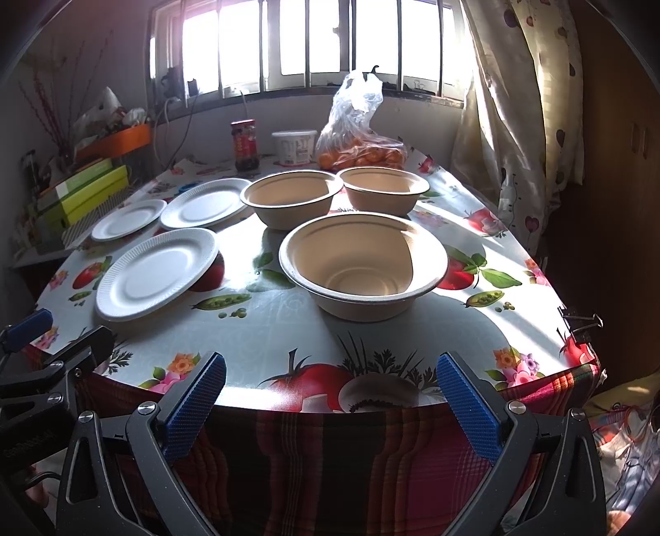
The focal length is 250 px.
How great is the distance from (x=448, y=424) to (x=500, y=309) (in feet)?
0.429

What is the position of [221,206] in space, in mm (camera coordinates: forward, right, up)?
(383, -180, 124)

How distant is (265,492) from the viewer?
112 mm

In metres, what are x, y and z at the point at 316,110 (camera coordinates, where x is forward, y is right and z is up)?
(0.647, -0.040, 0.517)

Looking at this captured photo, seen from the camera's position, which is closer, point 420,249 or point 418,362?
point 418,362

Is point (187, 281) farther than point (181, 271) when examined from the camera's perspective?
No

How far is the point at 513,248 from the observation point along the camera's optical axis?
0.275m

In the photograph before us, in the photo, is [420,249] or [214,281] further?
[214,281]

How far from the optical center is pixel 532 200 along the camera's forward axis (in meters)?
0.460

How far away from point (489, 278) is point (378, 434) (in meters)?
0.205

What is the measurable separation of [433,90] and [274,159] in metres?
0.576

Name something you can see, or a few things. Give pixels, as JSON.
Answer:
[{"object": "binder clip", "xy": [580, 323]}]

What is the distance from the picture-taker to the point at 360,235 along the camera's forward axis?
249mm

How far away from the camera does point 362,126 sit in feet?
1.618

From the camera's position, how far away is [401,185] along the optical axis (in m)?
0.369

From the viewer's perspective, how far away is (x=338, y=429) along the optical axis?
129 mm

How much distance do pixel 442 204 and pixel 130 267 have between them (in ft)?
1.600

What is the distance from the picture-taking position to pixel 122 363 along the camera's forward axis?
152mm
